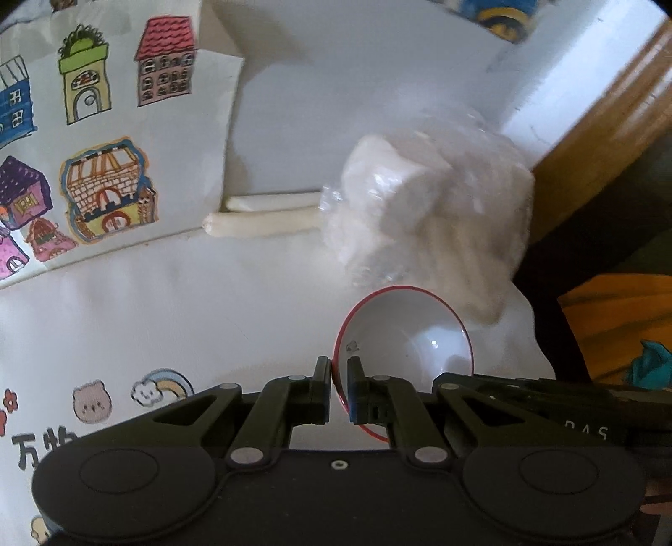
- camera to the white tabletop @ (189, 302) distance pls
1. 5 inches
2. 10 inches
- 2.
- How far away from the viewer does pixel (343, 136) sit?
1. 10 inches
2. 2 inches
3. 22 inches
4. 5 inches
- 1.
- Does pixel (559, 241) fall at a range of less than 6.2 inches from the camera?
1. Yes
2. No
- 2.
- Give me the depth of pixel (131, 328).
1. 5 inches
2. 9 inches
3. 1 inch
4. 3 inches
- 2.
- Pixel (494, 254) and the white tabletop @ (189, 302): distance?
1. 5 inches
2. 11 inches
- 2.
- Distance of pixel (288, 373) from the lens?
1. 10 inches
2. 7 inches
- 1.
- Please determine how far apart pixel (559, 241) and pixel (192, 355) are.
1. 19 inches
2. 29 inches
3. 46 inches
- 1.
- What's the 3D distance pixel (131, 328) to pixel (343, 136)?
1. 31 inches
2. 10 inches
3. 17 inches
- 2.
